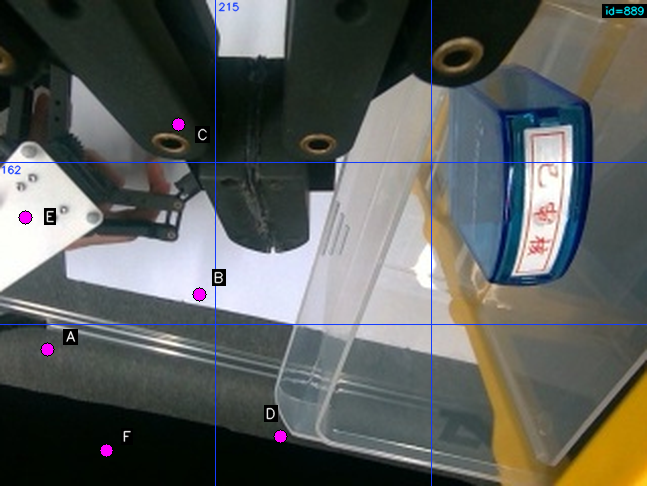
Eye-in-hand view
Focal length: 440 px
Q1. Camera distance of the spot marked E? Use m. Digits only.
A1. 0.23

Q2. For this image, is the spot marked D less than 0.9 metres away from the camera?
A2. no

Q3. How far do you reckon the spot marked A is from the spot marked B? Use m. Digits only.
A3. 1.34

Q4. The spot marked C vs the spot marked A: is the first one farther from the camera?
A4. no

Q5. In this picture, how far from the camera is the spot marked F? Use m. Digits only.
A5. 1.29

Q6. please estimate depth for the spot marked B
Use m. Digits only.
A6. 0.47

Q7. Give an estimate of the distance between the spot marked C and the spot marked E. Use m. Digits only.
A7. 0.21

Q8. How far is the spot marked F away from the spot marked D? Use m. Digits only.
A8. 0.59

